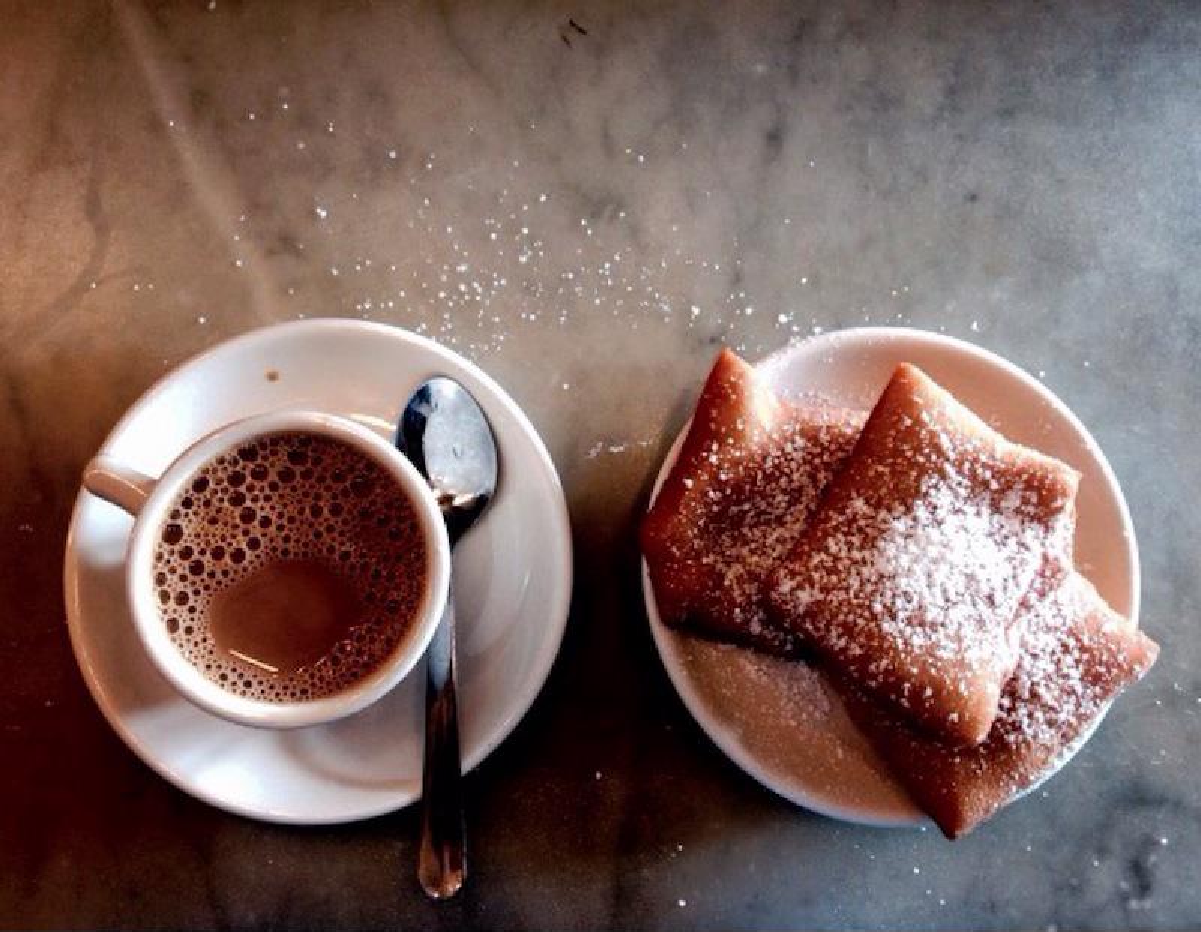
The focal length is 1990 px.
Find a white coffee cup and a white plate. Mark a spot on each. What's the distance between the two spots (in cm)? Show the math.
White coffee cup: at (156, 514), depth ~ 52.8 cm
White plate: at (487, 581), depth ~ 58.5 cm
Offset in the image plane ~ 8.7 cm
Depth offset = 58.5 - 52.8 = 5.7 cm
Straight-line distance = sqrt(offset in the image plane**2 + depth offset**2) = sqrt(8.7**2 + 5.7**2) = 10.4 cm
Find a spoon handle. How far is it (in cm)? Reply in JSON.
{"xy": [442, 770], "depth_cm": 56.7}
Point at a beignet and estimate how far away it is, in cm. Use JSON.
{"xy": [927, 559], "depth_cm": 54.6}
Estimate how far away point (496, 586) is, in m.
0.58
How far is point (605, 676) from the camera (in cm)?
62.6
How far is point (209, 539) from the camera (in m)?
0.55
